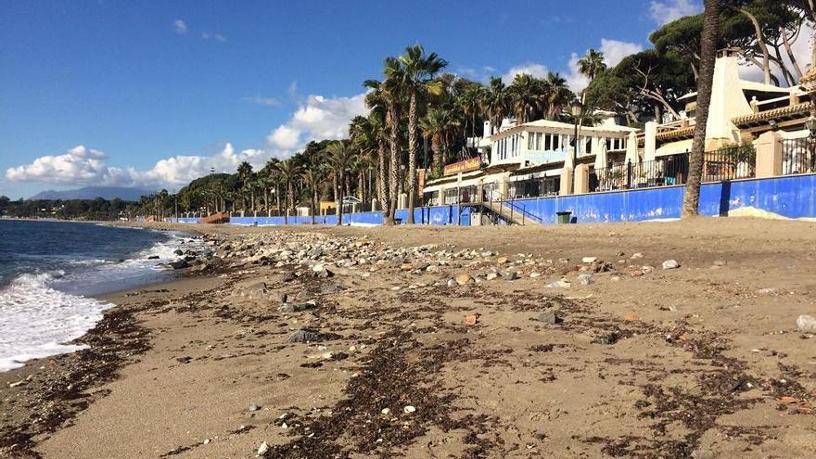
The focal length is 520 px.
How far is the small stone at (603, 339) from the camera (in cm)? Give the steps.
Endpoints: (593, 338), (618, 338)
Real size ≈ 28.4 cm
Size in pixels = 618 - 593 = 25 px
Depth = focal length × real size / size in pixels = 520 × 28.4 / 25 = 590.7 cm
